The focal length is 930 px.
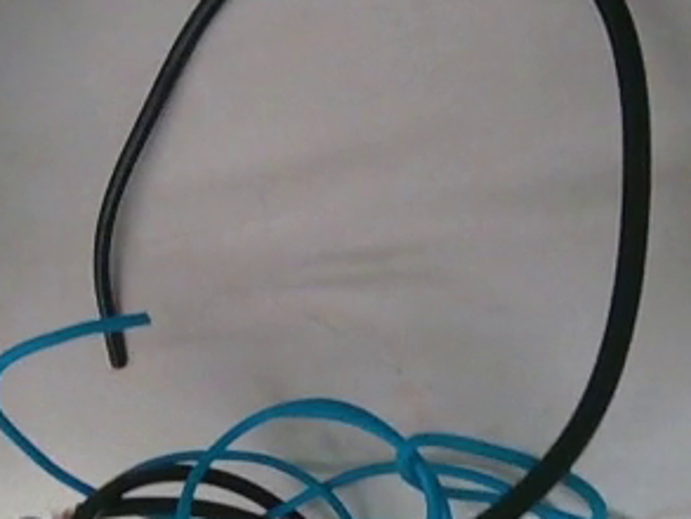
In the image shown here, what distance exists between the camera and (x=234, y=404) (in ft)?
0.57

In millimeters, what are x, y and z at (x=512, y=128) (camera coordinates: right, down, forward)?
(23, -18, 136)

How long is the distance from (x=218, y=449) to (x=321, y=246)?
44 mm

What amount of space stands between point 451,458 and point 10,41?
0.382 ft

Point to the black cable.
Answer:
(635, 140)

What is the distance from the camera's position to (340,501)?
0.545 feet

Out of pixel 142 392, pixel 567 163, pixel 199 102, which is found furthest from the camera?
pixel 142 392

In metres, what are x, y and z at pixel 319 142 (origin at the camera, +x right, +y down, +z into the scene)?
(-0.004, -0.018, 0.152)

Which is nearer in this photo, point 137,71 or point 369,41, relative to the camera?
point 369,41

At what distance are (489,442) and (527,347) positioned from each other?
18 millimetres

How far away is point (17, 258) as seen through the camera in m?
0.20

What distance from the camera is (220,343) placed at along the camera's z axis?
173mm

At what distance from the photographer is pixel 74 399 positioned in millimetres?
198

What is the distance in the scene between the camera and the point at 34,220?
0.19 metres

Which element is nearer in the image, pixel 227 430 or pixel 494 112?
pixel 494 112

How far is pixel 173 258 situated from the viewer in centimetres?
17.4

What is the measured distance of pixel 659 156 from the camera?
0.13m
